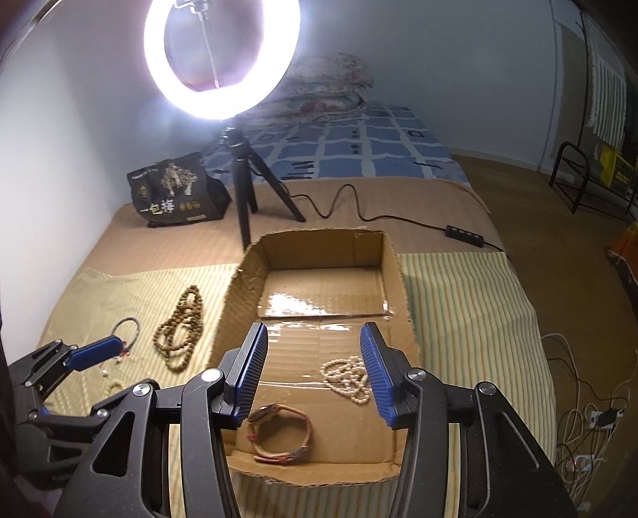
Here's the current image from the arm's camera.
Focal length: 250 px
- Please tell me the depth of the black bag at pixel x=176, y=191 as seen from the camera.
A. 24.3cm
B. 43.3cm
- B. 43.3cm
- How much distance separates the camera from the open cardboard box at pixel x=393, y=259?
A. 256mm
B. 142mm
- A. 256mm
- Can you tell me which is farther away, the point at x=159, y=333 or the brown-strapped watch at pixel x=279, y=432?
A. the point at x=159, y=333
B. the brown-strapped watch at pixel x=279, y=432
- A. the point at x=159, y=333
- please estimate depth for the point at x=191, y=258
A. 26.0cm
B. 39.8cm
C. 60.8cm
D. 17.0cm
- B. 39.8cm
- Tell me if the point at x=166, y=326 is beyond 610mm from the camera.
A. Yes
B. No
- B. No
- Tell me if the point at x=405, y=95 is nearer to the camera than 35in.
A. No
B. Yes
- A. No
